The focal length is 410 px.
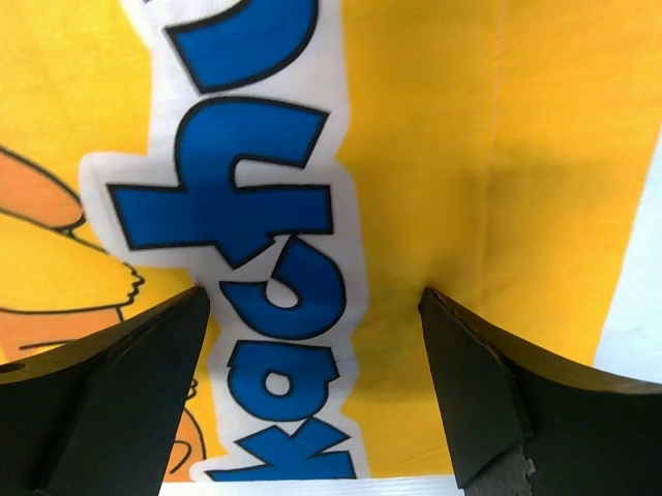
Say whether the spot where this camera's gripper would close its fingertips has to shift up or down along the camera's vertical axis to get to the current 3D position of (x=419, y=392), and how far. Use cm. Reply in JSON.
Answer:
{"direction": "down", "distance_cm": 4.1}

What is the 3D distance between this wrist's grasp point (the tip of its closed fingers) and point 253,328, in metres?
0.03

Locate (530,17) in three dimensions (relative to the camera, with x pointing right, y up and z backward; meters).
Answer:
(0.049, 0.059, -0.099)

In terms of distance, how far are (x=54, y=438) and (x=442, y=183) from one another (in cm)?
11.0

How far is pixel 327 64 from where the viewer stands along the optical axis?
10.5 centimetres

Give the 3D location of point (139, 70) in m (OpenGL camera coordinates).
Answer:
(-0.051, 0.049, -0.106)

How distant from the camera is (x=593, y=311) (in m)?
0.15

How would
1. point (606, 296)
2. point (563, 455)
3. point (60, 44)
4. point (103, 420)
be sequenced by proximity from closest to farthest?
point (563, 455) < point (103, 420) < point (60, 44) < point (606, 296)

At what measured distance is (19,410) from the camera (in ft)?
0.20

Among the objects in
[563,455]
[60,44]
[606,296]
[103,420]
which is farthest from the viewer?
[606,296]

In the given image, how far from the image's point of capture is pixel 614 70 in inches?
4.11

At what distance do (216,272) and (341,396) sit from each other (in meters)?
0.08

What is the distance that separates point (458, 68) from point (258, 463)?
18.8 cm

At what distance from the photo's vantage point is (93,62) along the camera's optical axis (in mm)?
105

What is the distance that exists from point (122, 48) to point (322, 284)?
3.54 inches

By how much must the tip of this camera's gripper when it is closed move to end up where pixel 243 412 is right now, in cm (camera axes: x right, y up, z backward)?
(-3.2, -5.3, -2.7)

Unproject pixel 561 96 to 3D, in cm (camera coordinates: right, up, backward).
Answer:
(6.2, 4.3, -10.8)

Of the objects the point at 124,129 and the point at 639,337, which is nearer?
the point at 124,129

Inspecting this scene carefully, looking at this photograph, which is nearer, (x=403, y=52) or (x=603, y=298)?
(x=403, y=52)

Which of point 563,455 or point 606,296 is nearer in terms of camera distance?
point 563,455

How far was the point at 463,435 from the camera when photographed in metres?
0.10

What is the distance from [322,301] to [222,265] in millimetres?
37

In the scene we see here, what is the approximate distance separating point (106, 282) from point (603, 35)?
0.547 ft

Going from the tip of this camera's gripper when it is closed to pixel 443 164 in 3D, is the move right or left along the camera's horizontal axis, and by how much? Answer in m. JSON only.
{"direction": "right", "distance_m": 0.039}

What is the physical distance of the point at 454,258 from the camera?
135 millimetres

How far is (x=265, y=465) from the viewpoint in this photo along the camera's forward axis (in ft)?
0.64

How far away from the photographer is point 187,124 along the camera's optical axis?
113 millimetres
